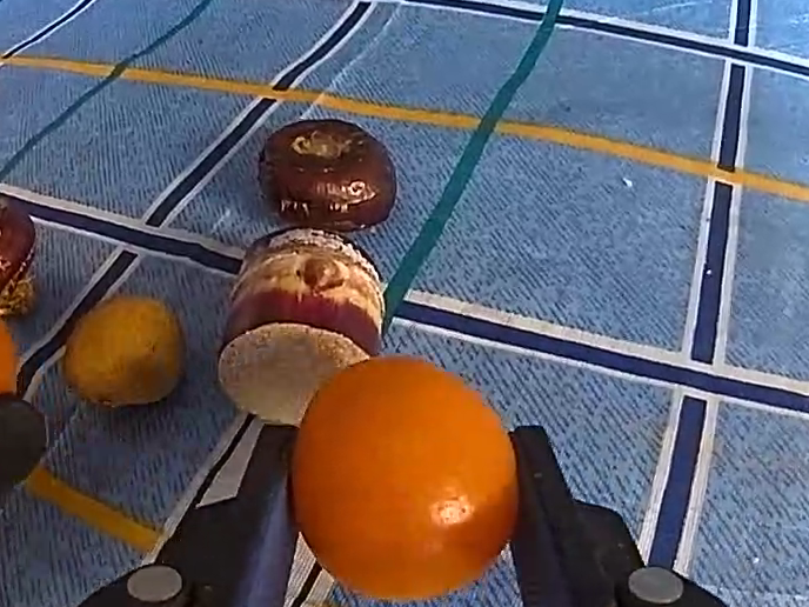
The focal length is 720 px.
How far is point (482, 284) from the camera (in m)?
0.18
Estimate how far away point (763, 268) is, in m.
0.18
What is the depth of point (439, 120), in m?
0.23
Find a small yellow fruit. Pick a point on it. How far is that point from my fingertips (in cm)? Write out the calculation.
Where the fingertips would meet: pixel (402, 458), depth ≈ 12.9 cm
Small yellow fruit: pixel (124, 354), depth ≈ 14.8 cm
Ahead = object depth - fingertip depth = 14.8 - 12.9 = 1.9 cm
Right of the fingertips ≈ -6.0 cm
Down from the fingertips ≈ -1.6 cm
Total distance = √(ahead² + right² + down²) = √(1.9² + (-6.0)² + (-1.6)²) = 6.5 cm
